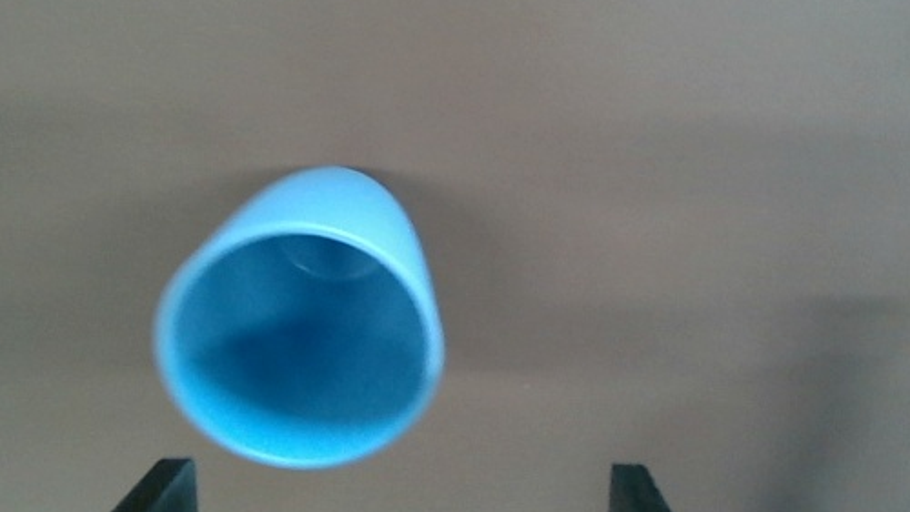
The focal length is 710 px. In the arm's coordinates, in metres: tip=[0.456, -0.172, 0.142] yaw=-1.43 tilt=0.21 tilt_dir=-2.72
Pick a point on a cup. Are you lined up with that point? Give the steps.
Cup: at (299, 334)
Going straight down, the gripper lands at: (407, 358)
Offset right in the image ≈ -0.041 m
Offset up in the image ≈ -0.014 m, after correcting for the viewing angle (in raw pixels, the point is above the landing spot)
Image right, in the arm's axes = (cos(yaw), sin(yaw)) = (cos(-1.43), sin(-1.43)) = (0.140, -0.990)
Image up, in the arm's axes = (-sin(yaw), cos(yaw)) = (0.990, 0.140)
Move = offset right × image right + offset up × image up = -0.041 × (0.140, -0.990) + (-0.014) × (0.990, 0.140) = (-0.020, 0.039) m
Target = tip + move = (0.456, -0.172) + (-0.020, 0.039) = (0.436, -0.133) m
Length of the move = √((-0.020)² + 0.039²) = 0.044 m
Lined up (within 0.02 m)? 0.044 ≥ 0.02, so no
